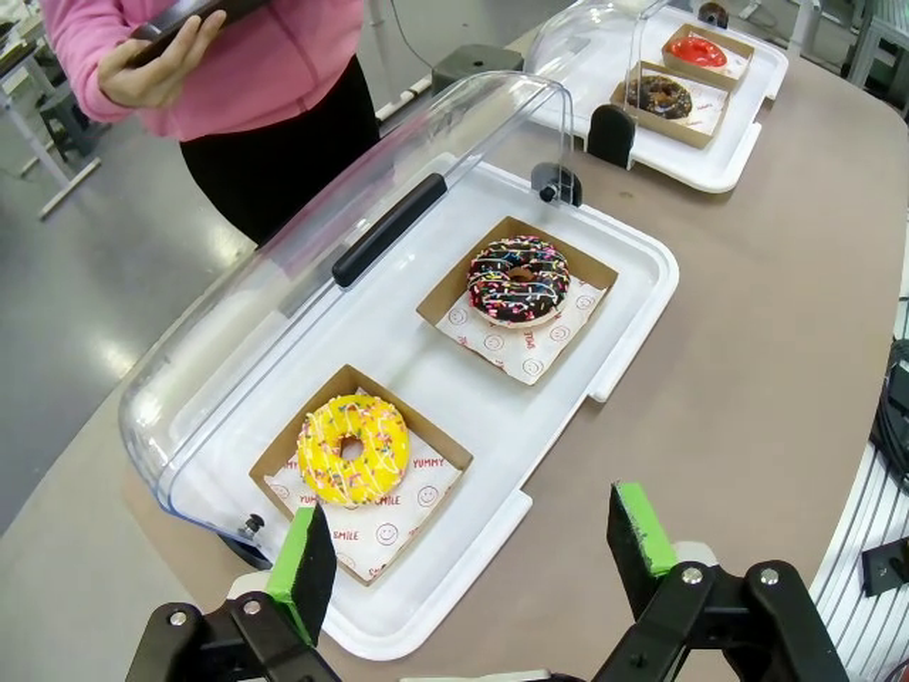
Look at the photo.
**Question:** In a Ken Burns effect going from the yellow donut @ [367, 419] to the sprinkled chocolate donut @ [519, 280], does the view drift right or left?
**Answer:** right

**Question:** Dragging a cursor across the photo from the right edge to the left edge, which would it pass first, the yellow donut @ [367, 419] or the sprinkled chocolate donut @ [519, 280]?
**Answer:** the sprinkled chocolate donut

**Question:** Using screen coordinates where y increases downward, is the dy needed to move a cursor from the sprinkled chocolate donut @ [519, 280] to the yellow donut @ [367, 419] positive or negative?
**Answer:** positive

